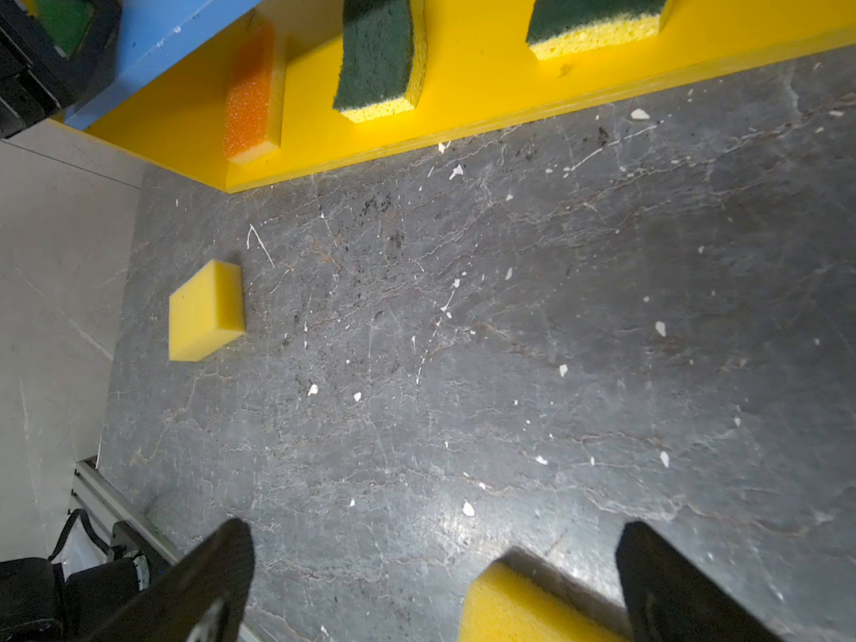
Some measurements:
Would pushing the orange sponge @ <256, 90> toward the gripper mean moving it rightward in the camera's view?
yes
Within the frame, could more equal-width items be lined up side by side to the left of the blue board @ <179, 6> than to its right?
no
